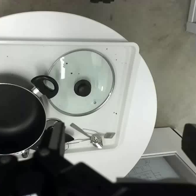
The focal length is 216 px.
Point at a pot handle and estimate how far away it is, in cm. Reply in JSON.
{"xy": [45, 86], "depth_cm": 60.7}
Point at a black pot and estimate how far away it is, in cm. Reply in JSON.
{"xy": [2, 118], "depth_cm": 74.3}
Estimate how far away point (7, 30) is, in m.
0.619
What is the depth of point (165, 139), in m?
1.791
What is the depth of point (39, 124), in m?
0.749
